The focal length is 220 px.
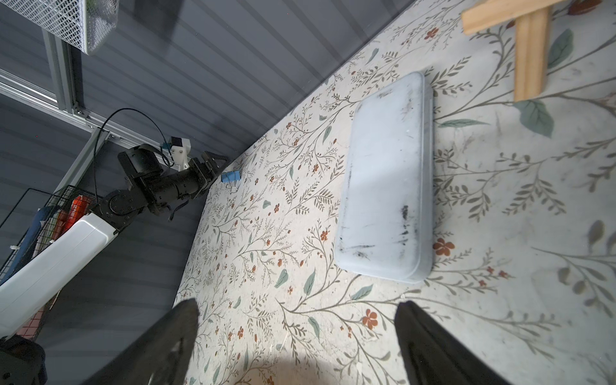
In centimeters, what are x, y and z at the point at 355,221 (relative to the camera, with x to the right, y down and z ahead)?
(5.8, 3.1, 21.7)

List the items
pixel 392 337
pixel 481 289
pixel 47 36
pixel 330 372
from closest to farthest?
pixel 481 289 → pixel 392 337 → pixel 330 372 → pixel 47 36

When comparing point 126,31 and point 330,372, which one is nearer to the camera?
point 330,372

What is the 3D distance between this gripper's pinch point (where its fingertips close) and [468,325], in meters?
0.136

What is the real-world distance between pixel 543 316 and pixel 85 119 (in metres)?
0.986

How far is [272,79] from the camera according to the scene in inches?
19.64

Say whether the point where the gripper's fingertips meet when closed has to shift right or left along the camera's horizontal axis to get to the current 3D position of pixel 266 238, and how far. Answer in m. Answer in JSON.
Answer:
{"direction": "left", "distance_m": 0.061}

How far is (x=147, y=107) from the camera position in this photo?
622mm

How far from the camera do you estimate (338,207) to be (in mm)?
286

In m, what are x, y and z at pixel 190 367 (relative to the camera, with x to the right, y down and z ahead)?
(-0.223, 0.344, 0.444)

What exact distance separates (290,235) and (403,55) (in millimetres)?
292

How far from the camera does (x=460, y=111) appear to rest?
207 millimetres

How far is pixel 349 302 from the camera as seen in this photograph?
0.740 feet

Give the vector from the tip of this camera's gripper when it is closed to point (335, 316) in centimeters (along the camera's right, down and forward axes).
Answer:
(3.9, 7.7, 13.7)

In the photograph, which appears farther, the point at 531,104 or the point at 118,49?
the point at 118,49

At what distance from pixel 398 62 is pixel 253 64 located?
30.7cm

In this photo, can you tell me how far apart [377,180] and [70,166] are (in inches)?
33.42

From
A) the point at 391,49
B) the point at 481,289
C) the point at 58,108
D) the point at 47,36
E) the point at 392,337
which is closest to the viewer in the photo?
the point at 481,289

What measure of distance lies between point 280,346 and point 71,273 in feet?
1.169

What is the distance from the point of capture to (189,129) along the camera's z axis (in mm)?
686

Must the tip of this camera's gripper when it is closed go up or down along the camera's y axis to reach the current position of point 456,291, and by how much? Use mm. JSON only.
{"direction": "down", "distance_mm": 21}

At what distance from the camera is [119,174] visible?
2.328 ft

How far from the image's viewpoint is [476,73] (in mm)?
208

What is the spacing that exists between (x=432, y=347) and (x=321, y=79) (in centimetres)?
49.8

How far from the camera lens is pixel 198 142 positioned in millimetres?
738

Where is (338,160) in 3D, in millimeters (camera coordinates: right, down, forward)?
(60, -39, 320)
